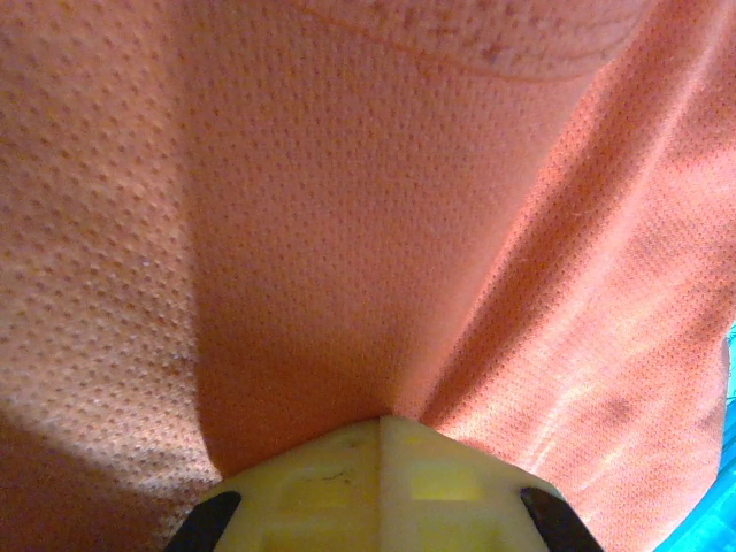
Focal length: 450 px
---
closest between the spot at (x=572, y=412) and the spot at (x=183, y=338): spot at (x=183, y=338)
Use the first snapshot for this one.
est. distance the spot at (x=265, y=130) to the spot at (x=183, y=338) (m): 0.04
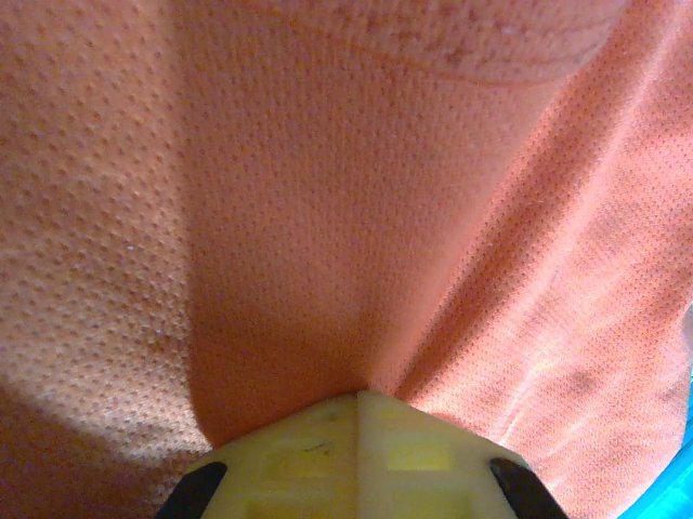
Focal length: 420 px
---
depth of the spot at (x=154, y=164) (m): 0.06
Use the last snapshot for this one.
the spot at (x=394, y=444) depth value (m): 0.07
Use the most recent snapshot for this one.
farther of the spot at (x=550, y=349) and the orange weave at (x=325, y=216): spot at (x=550, y=349)
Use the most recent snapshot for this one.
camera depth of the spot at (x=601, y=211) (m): 0.10
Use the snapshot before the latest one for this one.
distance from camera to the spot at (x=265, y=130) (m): 0.06
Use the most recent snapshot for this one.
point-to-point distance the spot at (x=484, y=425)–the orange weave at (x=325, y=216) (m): 0.08
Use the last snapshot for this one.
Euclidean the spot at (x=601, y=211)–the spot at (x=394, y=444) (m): 0.08
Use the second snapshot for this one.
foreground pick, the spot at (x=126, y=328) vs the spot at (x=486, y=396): spot at (x=126, y=328)
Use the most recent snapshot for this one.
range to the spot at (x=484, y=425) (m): 0.11
